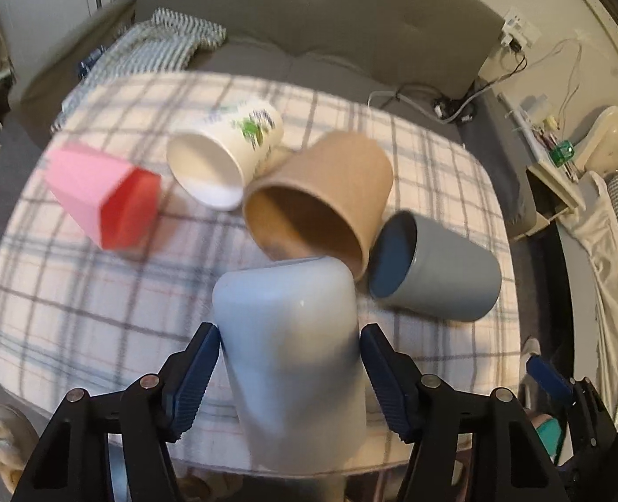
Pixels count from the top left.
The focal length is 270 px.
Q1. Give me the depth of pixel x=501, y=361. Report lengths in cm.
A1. ~23.1 cm

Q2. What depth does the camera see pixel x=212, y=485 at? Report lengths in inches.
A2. ~5.5 in

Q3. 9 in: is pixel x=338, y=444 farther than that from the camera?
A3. no

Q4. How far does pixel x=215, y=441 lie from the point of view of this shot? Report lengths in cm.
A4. ~14.4 cm

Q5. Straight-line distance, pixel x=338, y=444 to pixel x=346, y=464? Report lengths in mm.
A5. ~87 mm

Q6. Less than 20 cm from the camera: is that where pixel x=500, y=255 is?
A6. no

